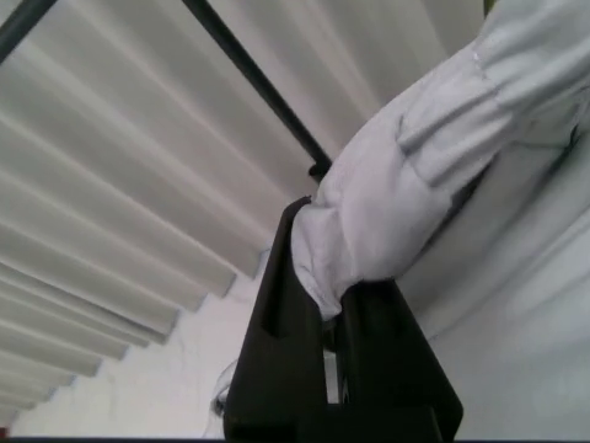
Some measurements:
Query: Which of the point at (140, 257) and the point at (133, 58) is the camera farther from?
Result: point at (140, 257)
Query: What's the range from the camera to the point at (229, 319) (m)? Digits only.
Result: 1.63
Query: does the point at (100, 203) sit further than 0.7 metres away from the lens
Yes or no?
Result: Yes.
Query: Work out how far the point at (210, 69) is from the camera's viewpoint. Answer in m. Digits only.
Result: 1.12
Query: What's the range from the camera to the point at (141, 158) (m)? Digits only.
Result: 1.25
